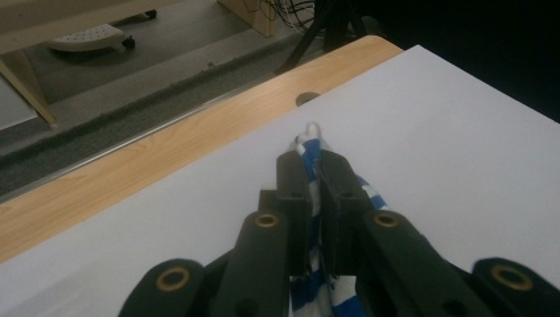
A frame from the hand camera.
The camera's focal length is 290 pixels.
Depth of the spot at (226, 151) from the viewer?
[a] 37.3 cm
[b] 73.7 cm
a
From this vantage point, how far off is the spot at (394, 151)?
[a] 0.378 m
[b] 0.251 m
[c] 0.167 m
a
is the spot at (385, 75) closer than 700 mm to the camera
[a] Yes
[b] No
a
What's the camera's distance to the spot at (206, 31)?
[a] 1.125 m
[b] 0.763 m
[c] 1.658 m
c
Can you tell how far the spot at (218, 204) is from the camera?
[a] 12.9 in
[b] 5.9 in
a
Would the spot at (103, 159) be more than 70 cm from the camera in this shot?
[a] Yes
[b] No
b
